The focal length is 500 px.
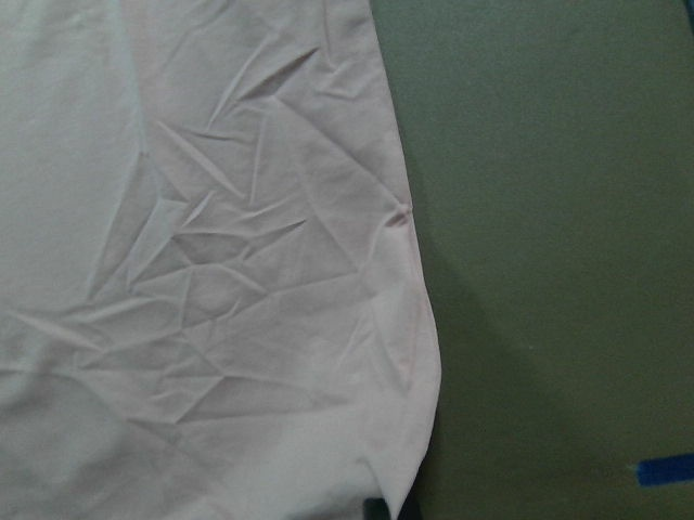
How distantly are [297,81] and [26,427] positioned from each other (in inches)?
8.05

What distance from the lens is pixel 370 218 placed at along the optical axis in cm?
21.2

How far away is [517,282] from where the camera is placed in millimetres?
202

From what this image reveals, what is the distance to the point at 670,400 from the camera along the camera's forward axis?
0.191 m

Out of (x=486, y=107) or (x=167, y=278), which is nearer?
(x=486, y=107)

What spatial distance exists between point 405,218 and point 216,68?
4.28 inches

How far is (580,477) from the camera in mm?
196

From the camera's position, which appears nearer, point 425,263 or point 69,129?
point 425,263

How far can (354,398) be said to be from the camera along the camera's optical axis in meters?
0.211

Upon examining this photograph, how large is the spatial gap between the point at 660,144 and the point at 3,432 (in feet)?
1.033

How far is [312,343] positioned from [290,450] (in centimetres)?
4.7

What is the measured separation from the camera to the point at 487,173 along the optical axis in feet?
0.671

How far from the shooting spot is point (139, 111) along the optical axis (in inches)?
9.05

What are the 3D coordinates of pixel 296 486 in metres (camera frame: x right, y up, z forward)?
(-0.022, -0.098, 0.214)

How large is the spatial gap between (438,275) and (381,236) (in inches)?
1.14

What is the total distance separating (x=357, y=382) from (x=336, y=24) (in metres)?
0.154

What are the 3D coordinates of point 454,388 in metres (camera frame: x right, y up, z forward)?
(0.043, -0.053, 0.205)

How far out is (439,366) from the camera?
205mm

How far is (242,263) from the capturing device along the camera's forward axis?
221 mm

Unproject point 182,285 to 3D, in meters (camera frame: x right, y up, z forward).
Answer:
(-0.074, -0.012, 0.225)
